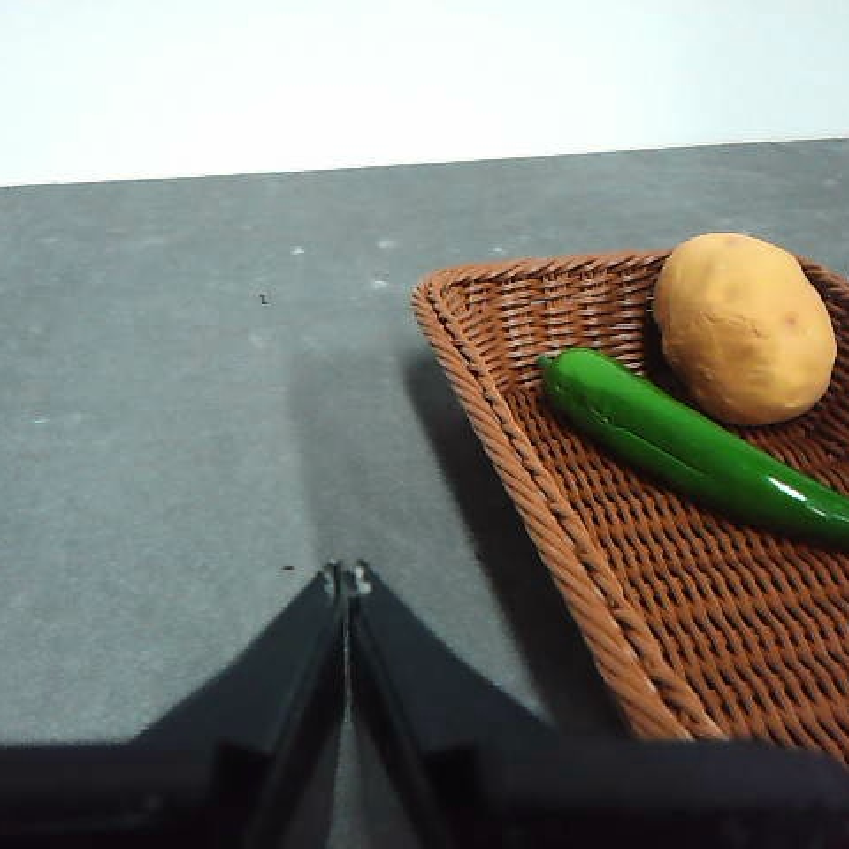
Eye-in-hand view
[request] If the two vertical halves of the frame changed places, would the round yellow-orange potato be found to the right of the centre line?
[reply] No
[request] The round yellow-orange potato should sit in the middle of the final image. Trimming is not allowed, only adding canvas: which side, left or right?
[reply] Right
